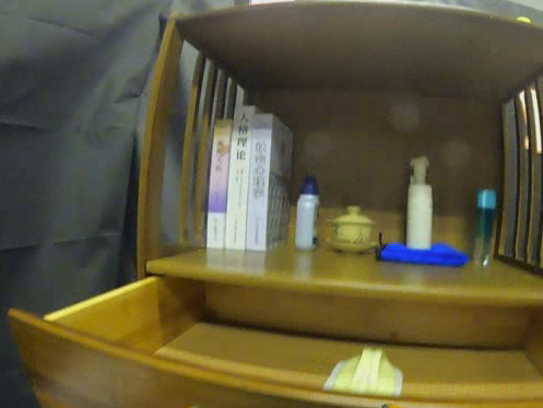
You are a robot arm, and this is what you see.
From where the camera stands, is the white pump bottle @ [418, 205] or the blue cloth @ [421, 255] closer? blue cloth
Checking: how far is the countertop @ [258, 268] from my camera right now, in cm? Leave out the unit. 41.2
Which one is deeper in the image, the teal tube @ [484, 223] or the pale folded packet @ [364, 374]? teal tube
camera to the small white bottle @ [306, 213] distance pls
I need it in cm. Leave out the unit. 58.1
